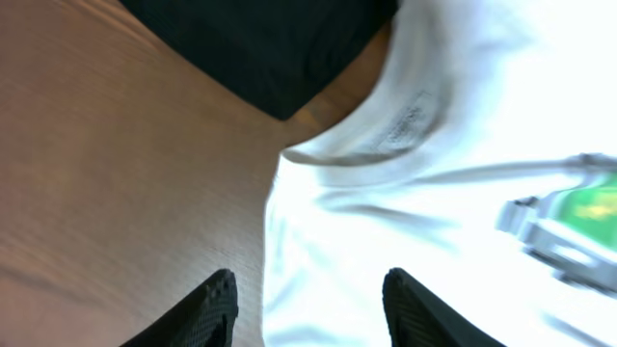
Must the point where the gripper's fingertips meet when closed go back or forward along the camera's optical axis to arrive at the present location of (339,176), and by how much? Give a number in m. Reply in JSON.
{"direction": "forward", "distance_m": 0.129}

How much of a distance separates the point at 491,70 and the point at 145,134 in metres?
0.250

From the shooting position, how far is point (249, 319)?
0.226m

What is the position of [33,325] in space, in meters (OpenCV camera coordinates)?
(-0.199, 0.109, 0.223)

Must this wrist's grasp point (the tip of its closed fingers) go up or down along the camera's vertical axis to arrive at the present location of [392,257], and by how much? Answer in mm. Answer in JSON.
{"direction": "down", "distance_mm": 27}

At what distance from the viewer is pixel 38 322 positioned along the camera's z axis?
0.733 ft

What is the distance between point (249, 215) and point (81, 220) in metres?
0.122

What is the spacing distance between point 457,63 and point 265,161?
0.152 metres

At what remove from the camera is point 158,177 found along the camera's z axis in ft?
0.746

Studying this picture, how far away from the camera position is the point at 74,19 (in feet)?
0.752

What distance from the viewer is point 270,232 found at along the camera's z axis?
0.747ft

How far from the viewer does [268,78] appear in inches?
8.63

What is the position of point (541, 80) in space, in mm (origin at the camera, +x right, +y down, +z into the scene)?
(162, -66, 217)

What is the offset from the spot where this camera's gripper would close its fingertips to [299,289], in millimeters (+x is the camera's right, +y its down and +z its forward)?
(-7, 50, 132)

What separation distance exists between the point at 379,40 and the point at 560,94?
134mm

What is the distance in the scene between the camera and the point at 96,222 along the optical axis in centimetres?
22.6

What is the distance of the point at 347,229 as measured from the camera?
0.226 metres

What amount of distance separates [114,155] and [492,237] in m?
0.282

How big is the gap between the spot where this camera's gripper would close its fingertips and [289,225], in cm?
13.3

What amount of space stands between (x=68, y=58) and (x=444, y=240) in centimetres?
30.6

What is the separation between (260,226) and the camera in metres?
0.228

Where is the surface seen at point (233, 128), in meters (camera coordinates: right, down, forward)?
(-0.056, -0.033, 0.229)
